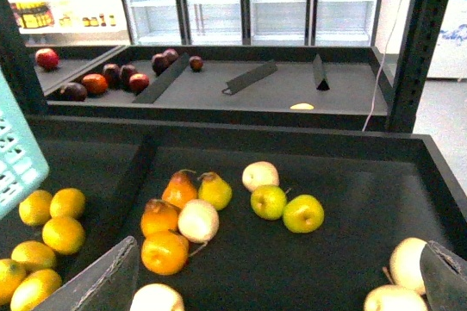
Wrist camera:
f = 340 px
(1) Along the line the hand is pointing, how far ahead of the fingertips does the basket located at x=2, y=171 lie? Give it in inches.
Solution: about 9.6 in
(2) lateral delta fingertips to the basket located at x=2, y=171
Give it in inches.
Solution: 10.9 in to the left
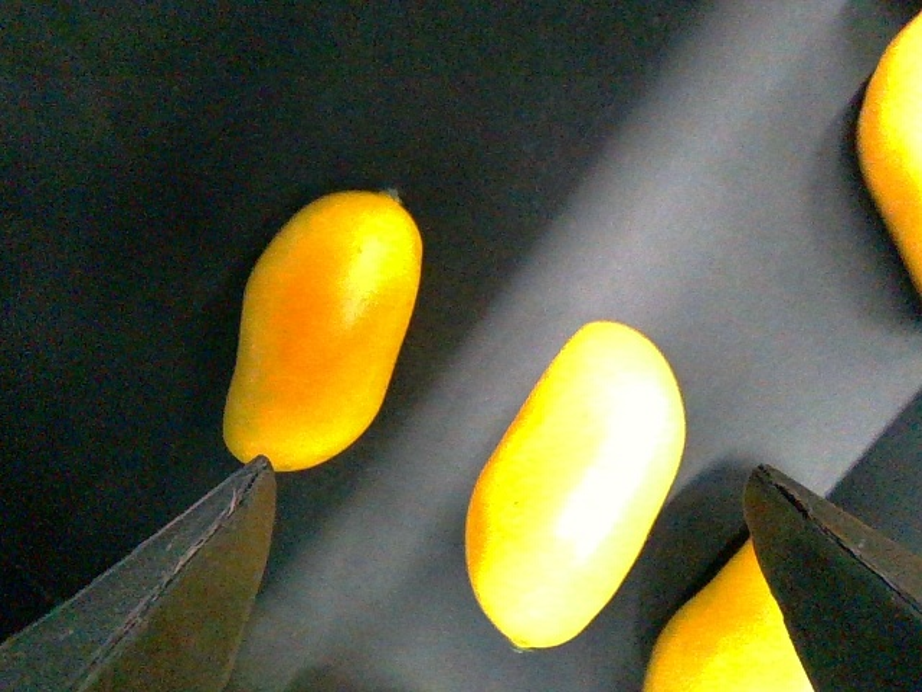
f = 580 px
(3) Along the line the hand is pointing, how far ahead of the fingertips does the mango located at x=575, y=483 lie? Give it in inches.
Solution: about 2.5 in
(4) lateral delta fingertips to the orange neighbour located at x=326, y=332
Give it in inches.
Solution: 2.2 in to the left
